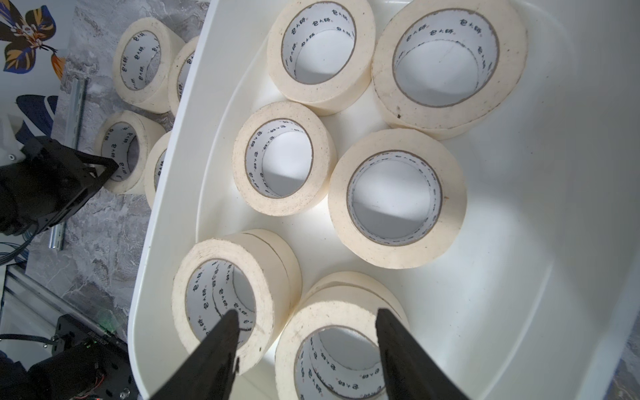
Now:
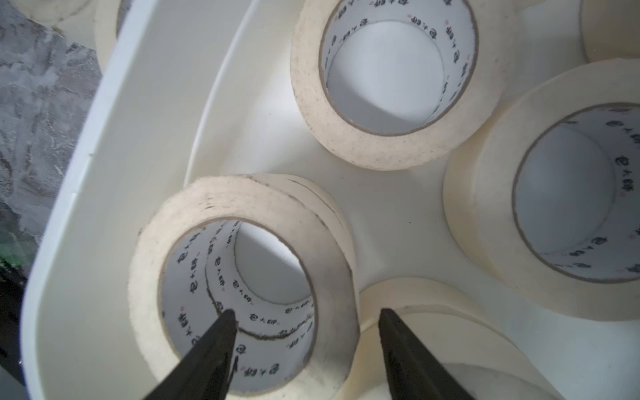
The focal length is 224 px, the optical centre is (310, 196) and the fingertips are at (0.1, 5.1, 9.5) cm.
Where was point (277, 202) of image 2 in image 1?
[228, 246]
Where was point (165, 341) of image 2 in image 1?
[192, 333]
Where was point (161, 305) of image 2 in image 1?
[187, 313]
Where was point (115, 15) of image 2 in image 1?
[153, 180]
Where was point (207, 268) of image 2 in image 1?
[214, 295]
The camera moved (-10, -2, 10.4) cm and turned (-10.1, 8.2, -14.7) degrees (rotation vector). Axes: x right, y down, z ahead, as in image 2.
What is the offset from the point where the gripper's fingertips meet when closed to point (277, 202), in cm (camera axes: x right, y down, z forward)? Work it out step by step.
Match in image 1: (228, 246)
Lens distortion: small
Without the rotation = (228, 246) rotated by (10.1, -8.2, 14.7) degrees = (186, 180)
Parallax in x = 186 - 277 = -91 px
Pixels from centre = 186 - 310 = -124 px
Depth = (focal length * move right - pixels from centre * move ahead) / parallax = (224 * (-10) - (-124) * 10.4) / (-91) = (-2240 - (-1289.6)) / (-91) = -950.4 / (-91) = 10.4 cm
Right of the camera = (x - centre x) * depth / focal length = (277 - 310) * 10.4 / 224 = -1.5 cm
Down from the camera = (y - centre y) * depth / focal length = (202 - 196) * 10.4 / 224 = 0.3 cm
Offset = (right, down, depth) - fingertips = (-1.5, 0.3, 10.4) - (0.1, 5.1, 9.5) = (-1.6, -4.8, 0.9) cm
If I closed now, would that point be between the fingertips? no
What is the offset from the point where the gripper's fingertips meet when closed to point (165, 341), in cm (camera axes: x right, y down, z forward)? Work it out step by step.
Match in image 1: (192, 333)
Lens distortion: small
Without the rotation = (192, 333) rotated by (10.1, -8.2, 14.7) degrees = (131, 256)
Parallax in y = 256 - 341 = -85 px
Pixels from centre = 256 - 196 = 60 px
Depth = (focal length * move down - pixels from centre * move ahead) / parallax = (224 * (-2) - 60 * 10.4) / (-85) = (-448 - 624) / (-85) = -1072 / (-85) = 12.6 cm
Right of the camera ~ -8.1 cm
Down from the camera ~ 7.7 cm
Offset = (right, down, depth) - fingertips = (-8.1, 7.7, 12.6) - (0.1, 5.1, 9.5) = (-8.2, 2.6, 3.1) cm
If I closed now, would that point be between the fingertips? no
